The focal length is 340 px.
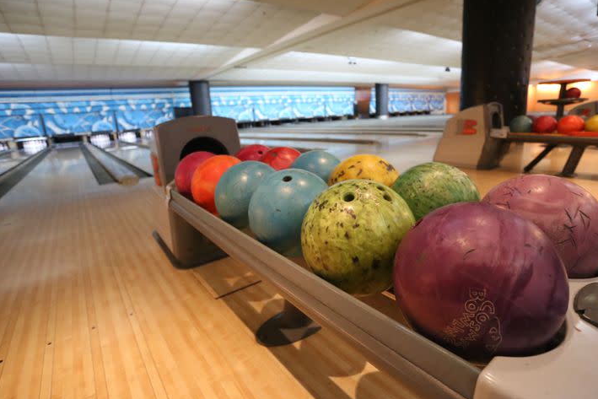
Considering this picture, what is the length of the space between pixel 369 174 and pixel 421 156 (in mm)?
3855

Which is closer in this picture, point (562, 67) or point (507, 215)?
point (507, 215)

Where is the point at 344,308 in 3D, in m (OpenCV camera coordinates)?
(0.09, 0.22, 0.70)

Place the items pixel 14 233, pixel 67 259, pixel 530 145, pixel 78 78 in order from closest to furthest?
pixel 67 259, pixel 14 233, pixel 530 145, pixel 78 78

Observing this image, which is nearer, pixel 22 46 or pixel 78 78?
pixel 22 46

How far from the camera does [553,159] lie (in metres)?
4.19

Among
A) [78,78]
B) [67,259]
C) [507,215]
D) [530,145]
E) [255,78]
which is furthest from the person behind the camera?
[255,78]

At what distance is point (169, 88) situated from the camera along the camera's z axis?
48.7 ft

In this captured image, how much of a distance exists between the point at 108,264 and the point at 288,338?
4.32ft

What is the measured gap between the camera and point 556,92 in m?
17.8

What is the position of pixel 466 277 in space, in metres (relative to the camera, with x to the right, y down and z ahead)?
(0.28, 0.13, 0.56)

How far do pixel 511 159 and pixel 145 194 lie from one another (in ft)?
14.9

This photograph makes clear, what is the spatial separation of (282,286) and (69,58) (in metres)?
10.3

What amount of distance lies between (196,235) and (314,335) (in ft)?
3.16

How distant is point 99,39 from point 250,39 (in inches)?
127

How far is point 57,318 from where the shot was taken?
1476 mm

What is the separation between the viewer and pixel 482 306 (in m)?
0.55

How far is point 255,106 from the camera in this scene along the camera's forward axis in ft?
56.1

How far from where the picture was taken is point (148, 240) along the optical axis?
235 cm

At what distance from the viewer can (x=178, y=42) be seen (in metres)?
7.77

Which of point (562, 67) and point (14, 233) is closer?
point (14, 233)

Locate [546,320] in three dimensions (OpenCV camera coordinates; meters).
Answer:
(0.40, 0.20, 0.54)

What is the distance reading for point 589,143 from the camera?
2.83m
